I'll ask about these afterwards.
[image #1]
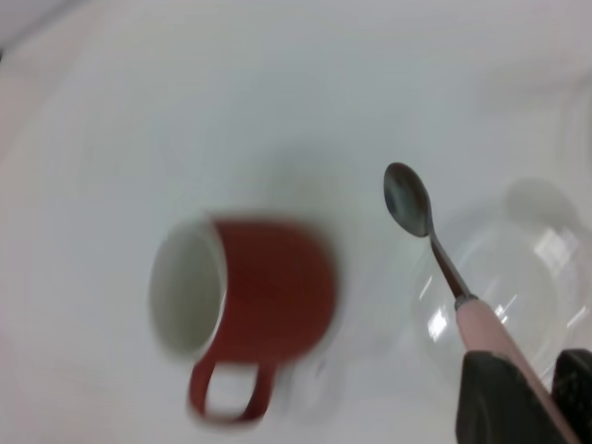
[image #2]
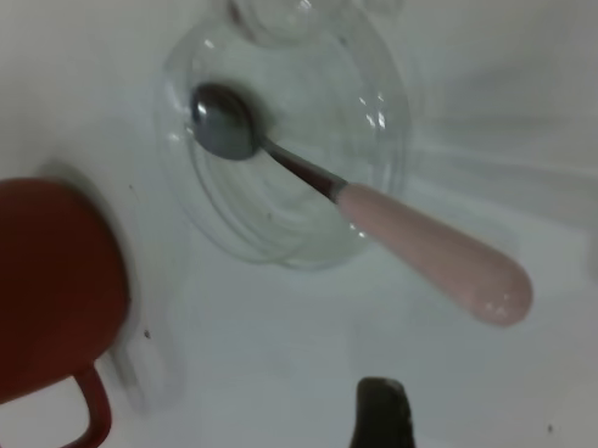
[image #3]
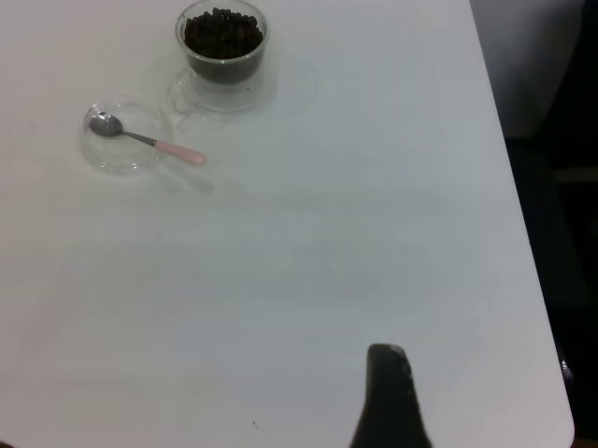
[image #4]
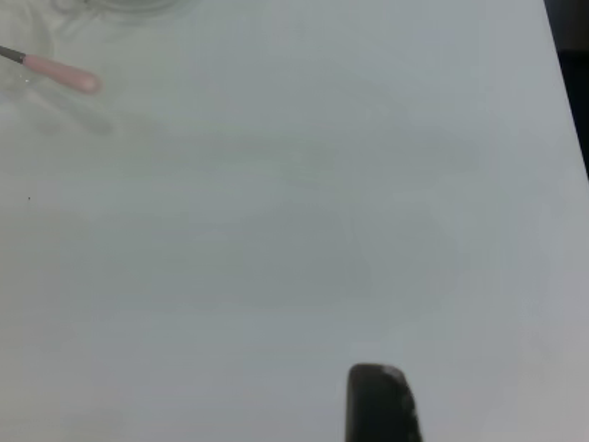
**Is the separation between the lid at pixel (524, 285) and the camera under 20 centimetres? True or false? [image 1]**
False

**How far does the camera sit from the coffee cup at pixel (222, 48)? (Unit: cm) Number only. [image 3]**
54.4

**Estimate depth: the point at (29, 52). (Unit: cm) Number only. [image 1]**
77.5

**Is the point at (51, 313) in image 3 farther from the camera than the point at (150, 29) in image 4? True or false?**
False

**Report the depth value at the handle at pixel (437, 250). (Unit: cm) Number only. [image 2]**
15.5

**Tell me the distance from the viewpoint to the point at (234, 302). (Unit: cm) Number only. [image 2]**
28.1

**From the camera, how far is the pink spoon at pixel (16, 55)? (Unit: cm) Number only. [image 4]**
54.6

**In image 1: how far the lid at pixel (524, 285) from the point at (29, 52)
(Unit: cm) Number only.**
70.3

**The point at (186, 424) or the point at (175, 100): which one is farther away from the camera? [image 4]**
point at (175, 100)

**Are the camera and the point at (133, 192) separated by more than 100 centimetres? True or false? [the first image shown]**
False

